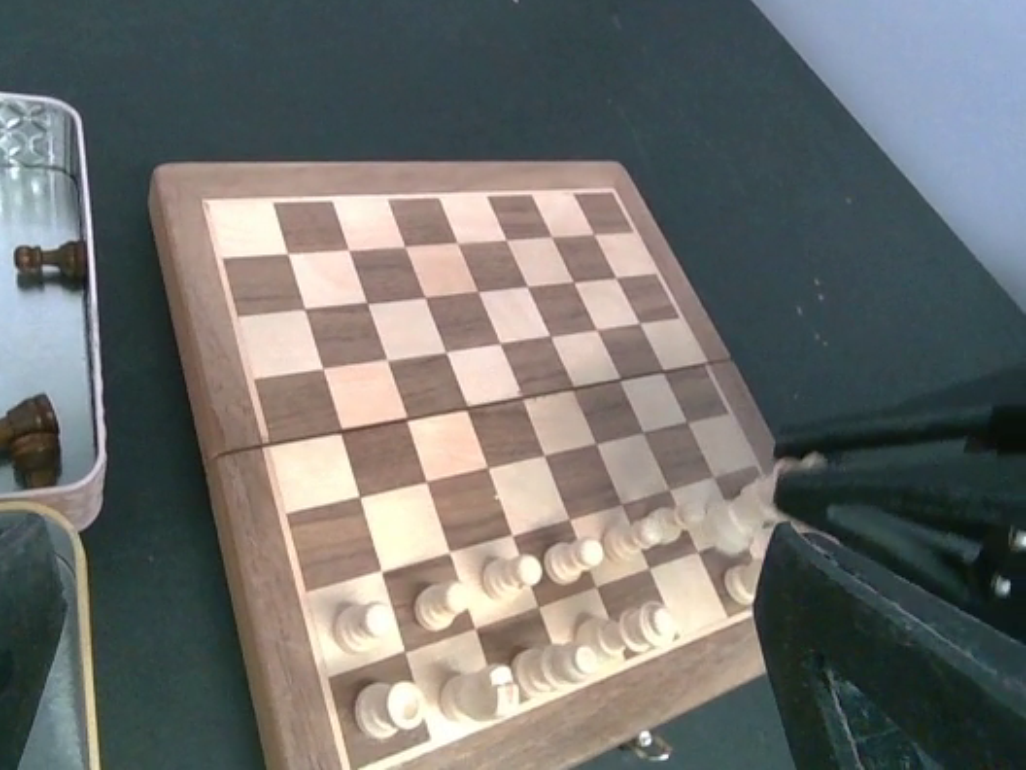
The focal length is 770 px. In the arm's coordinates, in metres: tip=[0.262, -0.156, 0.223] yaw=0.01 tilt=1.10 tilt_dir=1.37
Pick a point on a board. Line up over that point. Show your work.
Board: pixel (453, 366)
Going straight down, the gripper lands at: (179, 741)
Gap right in the image ~ 0.095 m
Gap up in the image ~ 0.154 m
Image right, in the arm's axes = (cos(yaw), sin(yaw)) = (cos(0.01), sin(0.01)) = (1.000, 0.010)
Image up, in the arm's axes = (-sin(yaw), cos(yaw)) = (-0.010, 1.000)
Move = gap right * image right + gap up * image up = 0.095 * (1.000, 0.010) + 0.154 * (-0.010, 1.000) = (0.093, 0.155) m
New position = tip + move = (0.262, -0.156) + (0.093, 0.155) = (0.355, -0.001) m
Length of the move = sqrt(0.093**2 + 0.155**2) = 0.181 m
Lined up before moving (within 0.02 m)? 0.181 >= 0.02, so no
